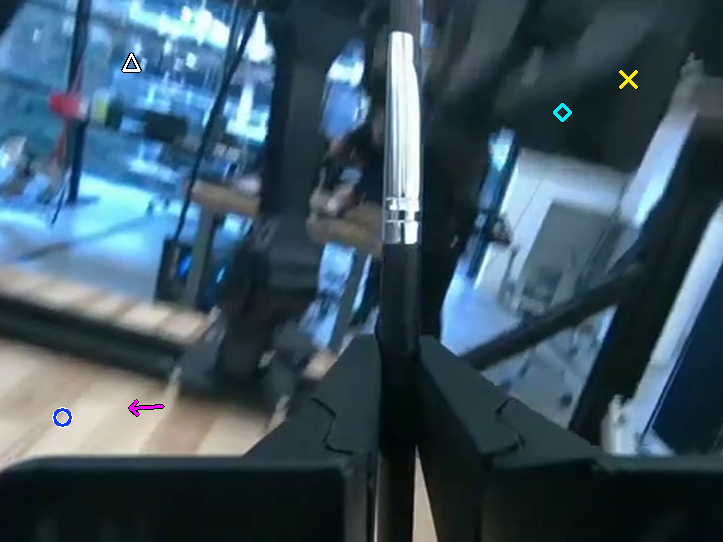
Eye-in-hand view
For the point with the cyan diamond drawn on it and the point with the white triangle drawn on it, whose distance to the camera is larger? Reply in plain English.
The point with the white triangle drawn on it.

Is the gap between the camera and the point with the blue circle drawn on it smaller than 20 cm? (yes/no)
no

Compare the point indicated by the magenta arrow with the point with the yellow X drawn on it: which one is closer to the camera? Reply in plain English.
The point with the yellow X drawn on it sits closer.

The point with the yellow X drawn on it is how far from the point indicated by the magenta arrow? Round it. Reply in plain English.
About 45 cm apart.

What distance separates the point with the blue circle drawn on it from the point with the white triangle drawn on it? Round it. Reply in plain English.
Around 415 cm.

